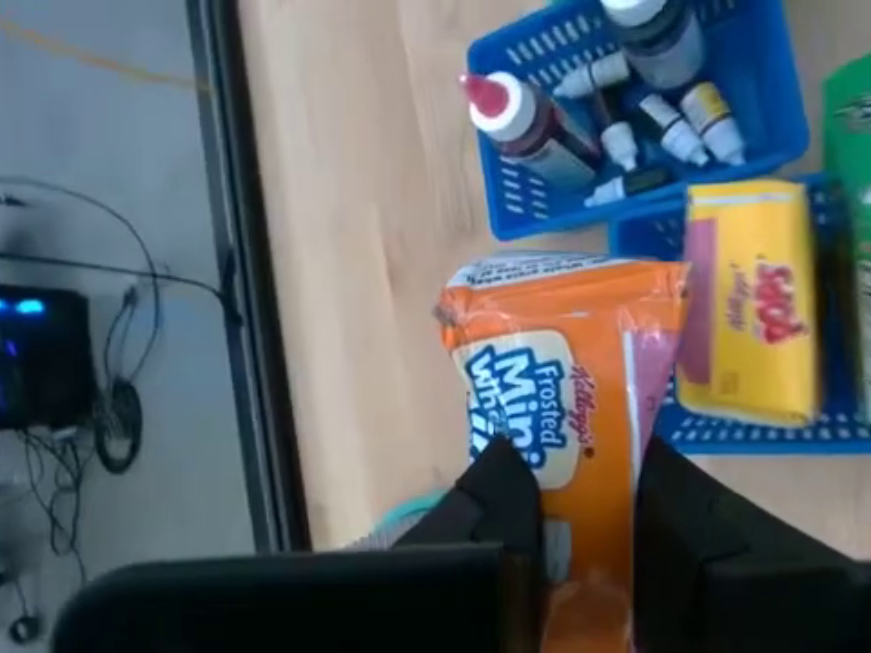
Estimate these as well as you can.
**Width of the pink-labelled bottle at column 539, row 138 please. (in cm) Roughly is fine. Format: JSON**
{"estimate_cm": 3}

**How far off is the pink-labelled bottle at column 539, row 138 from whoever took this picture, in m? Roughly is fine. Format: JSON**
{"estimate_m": 0.28}

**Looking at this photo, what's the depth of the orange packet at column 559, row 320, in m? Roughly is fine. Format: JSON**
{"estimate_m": 0.09}

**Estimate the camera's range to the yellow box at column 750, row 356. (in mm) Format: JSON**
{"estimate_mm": 178}

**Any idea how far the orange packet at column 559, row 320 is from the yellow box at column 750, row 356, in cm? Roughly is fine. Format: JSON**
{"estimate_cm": 11}

